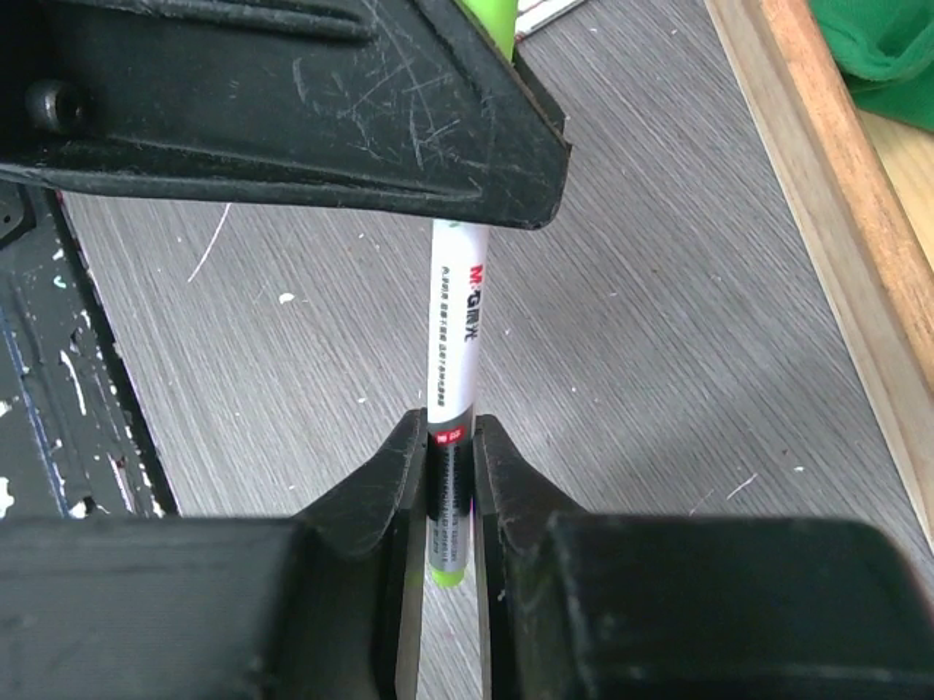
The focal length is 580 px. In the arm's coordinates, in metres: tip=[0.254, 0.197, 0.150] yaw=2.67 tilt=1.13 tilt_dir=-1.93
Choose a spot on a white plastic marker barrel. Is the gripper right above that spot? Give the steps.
White plastic marker barrel: pixel (458, 244)
Going straight down, the gripper lands at: (521, 458)
Gap right in the picture ≈ 0.016 m (measured parallel to the ground, though from here the point appears left of the landing spot)
Gap up in the picture ≈ 0.024 m
Picture right, in the arm's axes = (cos(yaw), sin(yaw)) = (cos(2.67), sin(2.67)) = (-0.891, 0.454)
Picture up, in the arm's axes = (-sin(yaw), cos(yaw)) = (-0.454, -0.891)
Move = gap right · picture right + gap up · picture up = 0.016 · (-0.891, 0.454) + 0.024 · (-0.454, -0.891) = (-0.025, -0.014) m
New position = tip + move = (0.254, 0.197) + (-0.025, -0.014) = (0.229, 0.183) m
Length of the move = √((-0.025)² + (-0.014)²) = 0.029 m
Lined up (within 0.02 m)? 0.029 ≥ 0.02, so no
